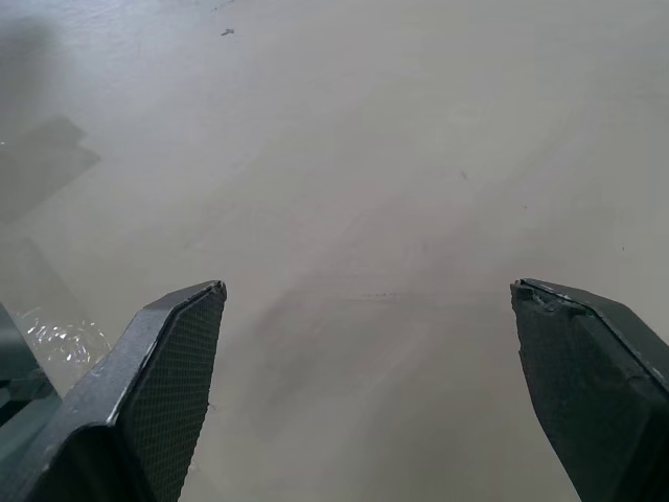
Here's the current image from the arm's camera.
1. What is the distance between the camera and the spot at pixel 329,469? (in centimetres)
10.6 centimeters
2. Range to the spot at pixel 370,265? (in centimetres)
15.0 centimeters
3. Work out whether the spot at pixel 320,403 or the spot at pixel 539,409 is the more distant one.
The spot at pixel 320,403
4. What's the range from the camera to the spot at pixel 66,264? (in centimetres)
16.7 centimeters
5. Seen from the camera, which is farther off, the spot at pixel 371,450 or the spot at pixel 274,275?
The spot at pixel 274,275
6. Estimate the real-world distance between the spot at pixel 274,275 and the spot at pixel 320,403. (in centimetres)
5.0 centimeters
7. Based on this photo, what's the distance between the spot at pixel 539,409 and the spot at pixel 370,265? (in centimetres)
7.7 centimeters
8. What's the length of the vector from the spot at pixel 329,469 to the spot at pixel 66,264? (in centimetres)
13.4 centimeters
